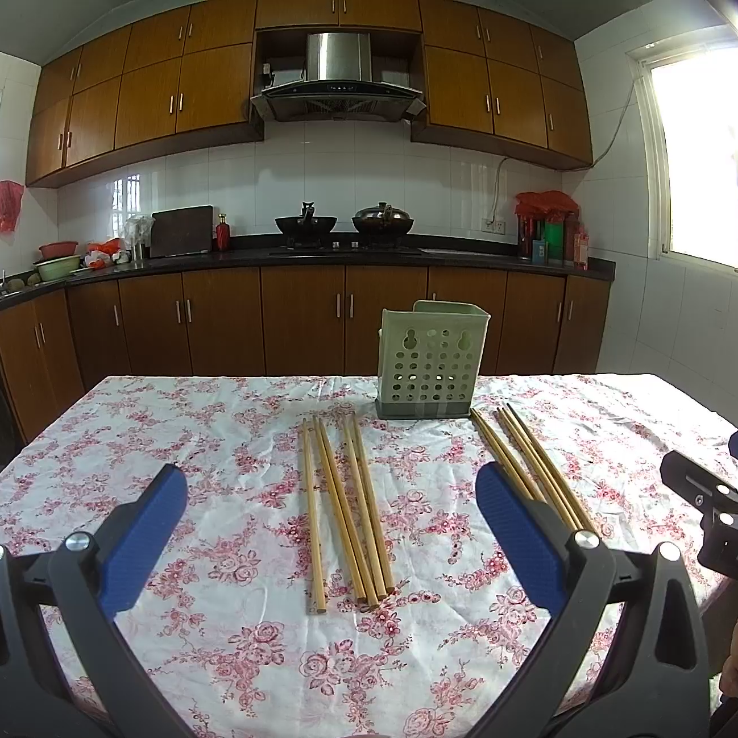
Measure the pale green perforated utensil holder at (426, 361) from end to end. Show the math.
True span ≈ 15.8 cm
Opposite edges: (429, 418), (435, 301)
Span in the image = √((435 − 429)² + (418 − 301)²) = 117 px
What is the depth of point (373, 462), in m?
0.367
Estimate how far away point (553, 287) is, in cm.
154.2
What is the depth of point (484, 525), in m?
0.271
